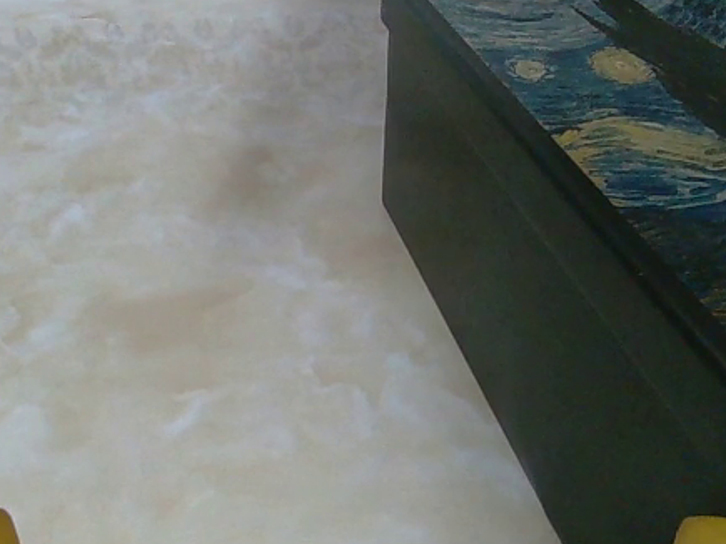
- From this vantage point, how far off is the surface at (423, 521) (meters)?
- Estimated at 0.16 m.
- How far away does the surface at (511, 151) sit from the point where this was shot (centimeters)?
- Somewhere near 14 cm.
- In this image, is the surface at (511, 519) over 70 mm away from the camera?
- yes
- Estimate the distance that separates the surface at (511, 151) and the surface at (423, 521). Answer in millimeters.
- It's about 93 mm.
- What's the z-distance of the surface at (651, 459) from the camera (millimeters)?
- 119 mm or so.
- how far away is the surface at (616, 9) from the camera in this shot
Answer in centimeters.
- Around 18 cm.
